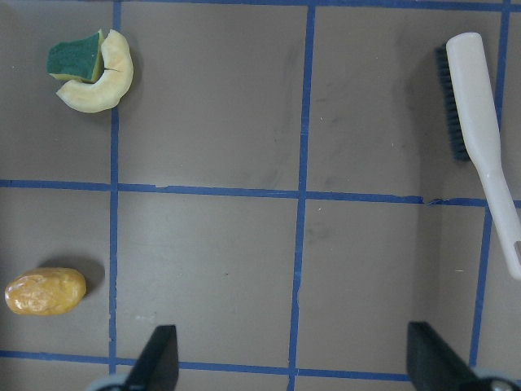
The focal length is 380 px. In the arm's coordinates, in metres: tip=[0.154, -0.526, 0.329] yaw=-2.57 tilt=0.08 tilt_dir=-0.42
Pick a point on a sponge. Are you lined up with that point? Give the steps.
Sponge: at (75, 60)
Going straight down, the gripper lands at: (283, 232)
Error right in the image ≈ -0.245 m
Error up in the image ≈ 0.216 m
Image right, in the arm's axes = (cos(yaw), sin(yaw)) = (cos(-2.57), sin(-2.57)) = (-0.841, -0.541)
Image up, in the arm's axes = (-sin(yaw), cos(yaw)) = (0.541, -0.841)
Move = error right · image right + error up · image up = -0.245 · (-0.841, -0.541) + 0.216 · (0.541, -0.841) = (0.323, -0.049) m
New position = tip + move = (0.154, -0.526) + (0.323, -0.049) = (0.477, -0.575) m
Length of the move = √(0.323² + (-0.049)²) = 0.327 m
Lined up (within 0.02 m)? 0.327 ≥ 0.02, so no
